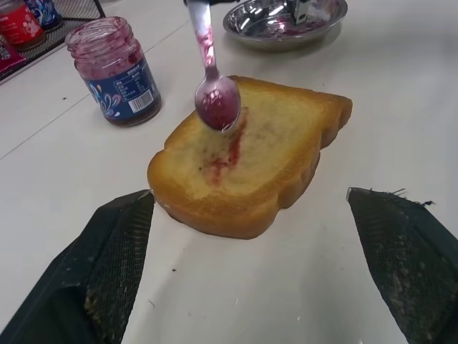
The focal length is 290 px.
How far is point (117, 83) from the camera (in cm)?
23.9
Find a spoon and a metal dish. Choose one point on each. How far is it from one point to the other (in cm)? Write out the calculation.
Spoon: at (217, 98), depth ≈ 18.5 cm
Metal dish: at (262, 24), depth ≈ 36.1 cm
Difference across the image ≈ 15.0 cm
Depth difference = 36.1 − 18.5 = 17.6 cm
Total distance = √(difference across the image² + depth difference²) = √(15.0² + 17.6²) = 23.1 cm
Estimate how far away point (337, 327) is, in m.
0.137
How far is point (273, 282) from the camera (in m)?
0.156
